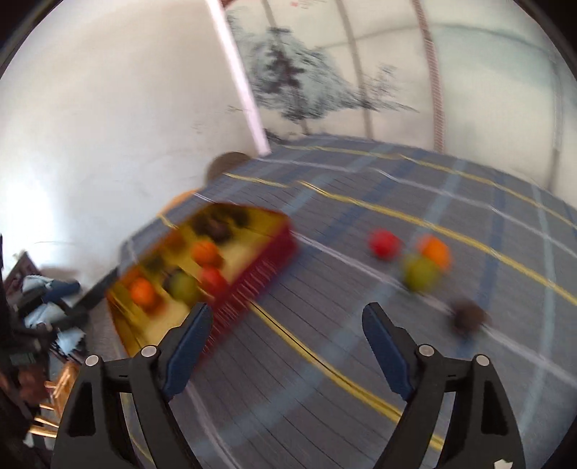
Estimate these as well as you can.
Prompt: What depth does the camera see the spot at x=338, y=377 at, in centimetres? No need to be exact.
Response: 15 cm

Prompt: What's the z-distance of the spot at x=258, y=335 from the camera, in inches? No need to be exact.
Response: 8 in

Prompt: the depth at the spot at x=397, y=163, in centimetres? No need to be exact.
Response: 41 cm

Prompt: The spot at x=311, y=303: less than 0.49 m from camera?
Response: Yes

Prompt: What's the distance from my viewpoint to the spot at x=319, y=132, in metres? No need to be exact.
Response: 1.31 m

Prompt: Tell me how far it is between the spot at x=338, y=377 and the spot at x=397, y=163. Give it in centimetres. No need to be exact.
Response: 43 cm

